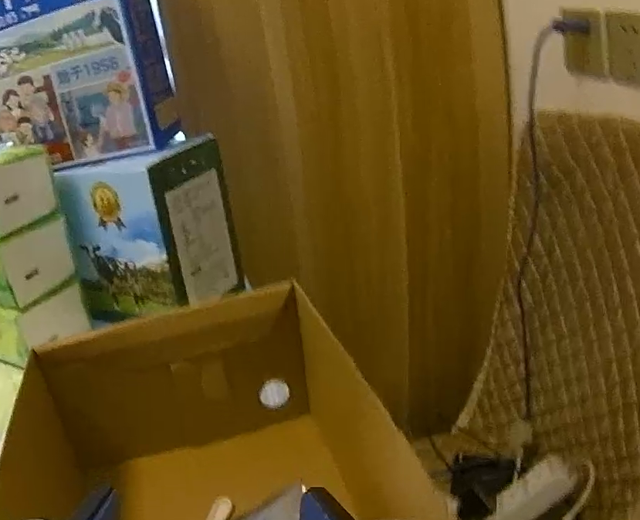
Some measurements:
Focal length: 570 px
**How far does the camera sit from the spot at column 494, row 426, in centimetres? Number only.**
87.9

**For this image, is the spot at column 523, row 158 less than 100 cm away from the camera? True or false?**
true

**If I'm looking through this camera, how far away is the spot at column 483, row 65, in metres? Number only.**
0.839

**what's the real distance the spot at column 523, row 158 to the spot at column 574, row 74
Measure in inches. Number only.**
5.6

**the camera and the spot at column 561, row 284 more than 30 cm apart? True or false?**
true

